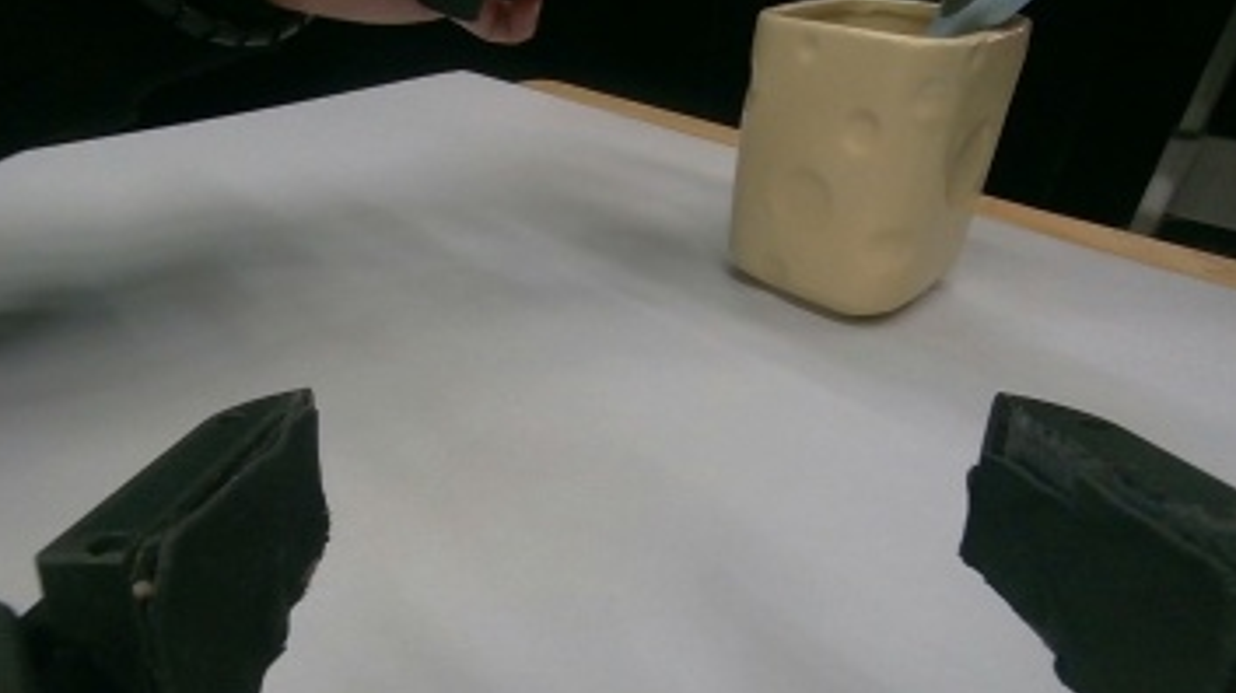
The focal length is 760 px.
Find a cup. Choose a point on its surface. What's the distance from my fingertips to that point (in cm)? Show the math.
Where the fingertips would meet: at (626, 432), depth ≈ 11.2 cm
Cup: at (880, 99), depth ≈ 26.6 cm
Ahead = object depth − fingertip depth = 26.6 − 11.2 = 15.4 cm
Right of the fingertips ≈ 10.1 cm
Down from the fingertips ≈ -10.8 cm
Straight-line distance = √(ahead² + right² + down²) = √(15.4² + 10.1² + (-10.8)²) = 21.3 cm
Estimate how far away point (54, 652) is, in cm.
6.2
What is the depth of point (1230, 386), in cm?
28.2
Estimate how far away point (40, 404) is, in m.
0.27
